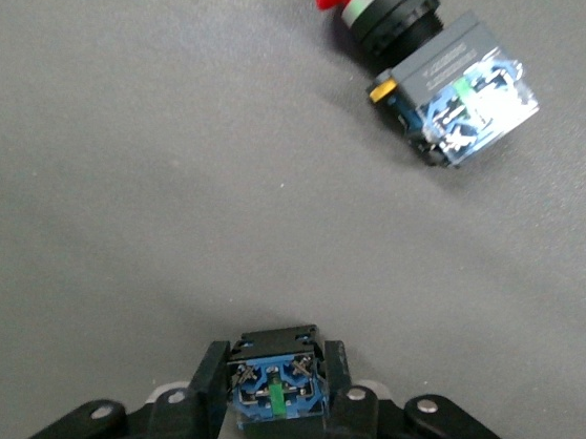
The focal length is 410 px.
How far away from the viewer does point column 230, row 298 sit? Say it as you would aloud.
seventeen centimetres
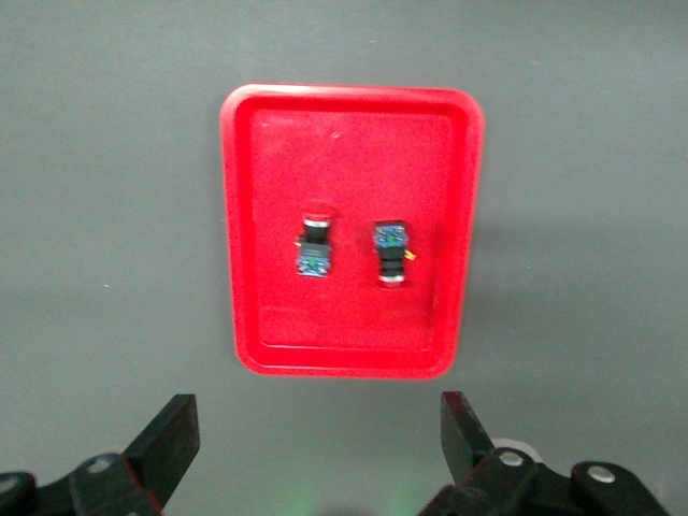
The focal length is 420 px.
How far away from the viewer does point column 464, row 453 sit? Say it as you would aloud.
twelve centimetres
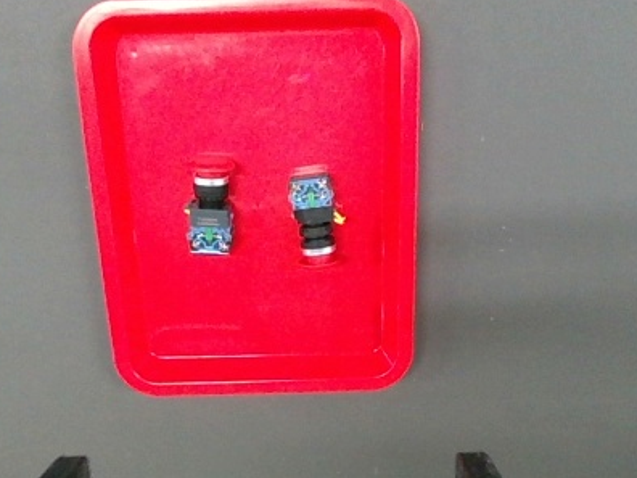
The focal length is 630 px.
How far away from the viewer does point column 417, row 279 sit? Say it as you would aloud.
fifty-six centimetres
